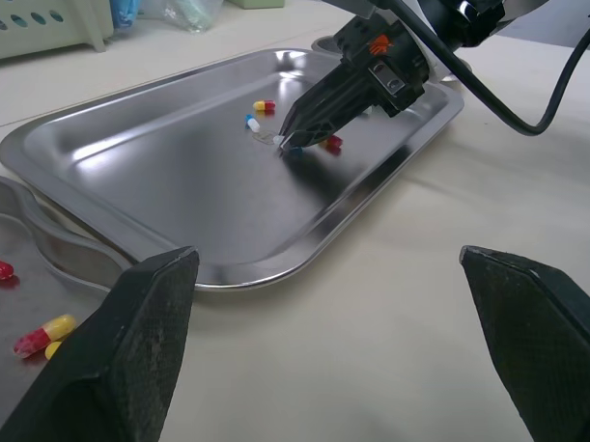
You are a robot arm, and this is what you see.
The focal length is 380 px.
Operator: how far away is the loose red-yellow capsule located at <263, 108> from the camera in this shot
Reply in plain English.
Robot: The distance between the camera and the loose red-yellow capsule located at <263, 108> comes out to 33.5 centimetres.
Operator: Does pixel <361, 91> appear deeper in the image than the loose blue-white capsule located at <251, 124>?
Robot: nope
Operator: Along the viewing direction, how far away is pixel <80, 257>? Reply in plain English.
Robot: The range from the camera to pixel <80, 257> is 15.9 centimetres.
Operator: Pixel <319, 346> or pixel <75, 55>, which one's closer? Reply in plain English.
Robot: Pixel <75, 55> and pixel <319, 346> differ in depth, and the closer of them is pixel <319, 346>.
